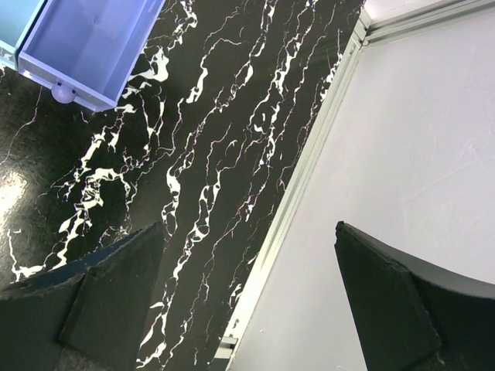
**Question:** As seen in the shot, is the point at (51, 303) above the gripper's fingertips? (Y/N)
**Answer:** N

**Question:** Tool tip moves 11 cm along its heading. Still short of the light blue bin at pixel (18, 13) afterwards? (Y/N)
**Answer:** Y

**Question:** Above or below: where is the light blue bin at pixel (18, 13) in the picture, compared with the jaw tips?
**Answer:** above

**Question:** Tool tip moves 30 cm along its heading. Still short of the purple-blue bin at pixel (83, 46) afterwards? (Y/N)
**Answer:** N

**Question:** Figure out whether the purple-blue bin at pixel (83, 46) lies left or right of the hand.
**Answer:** left

